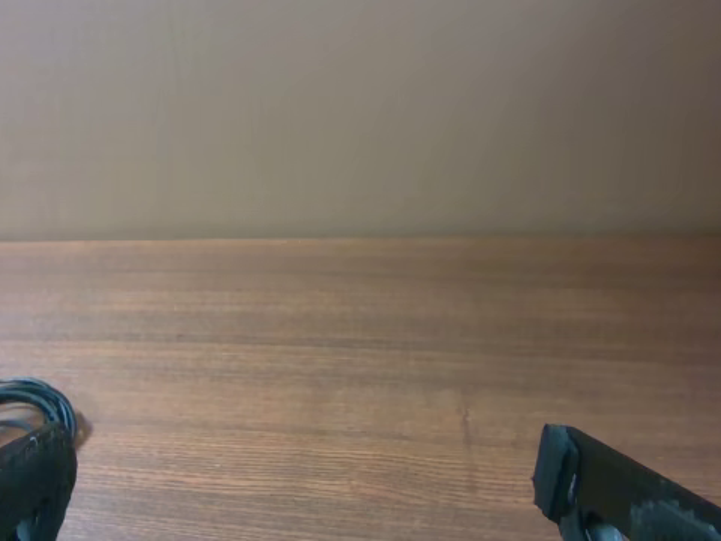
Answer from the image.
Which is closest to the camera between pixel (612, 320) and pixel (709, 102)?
pixel (612, 320)

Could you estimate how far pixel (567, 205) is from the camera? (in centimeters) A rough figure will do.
63 cm

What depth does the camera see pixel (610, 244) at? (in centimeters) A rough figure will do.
60 cm

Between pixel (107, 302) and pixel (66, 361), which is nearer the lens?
pixel (66, 361)

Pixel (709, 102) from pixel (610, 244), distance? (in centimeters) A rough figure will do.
18 cm

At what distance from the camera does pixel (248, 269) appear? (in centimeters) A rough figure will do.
55 cm

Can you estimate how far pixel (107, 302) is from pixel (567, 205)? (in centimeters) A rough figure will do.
55 cm

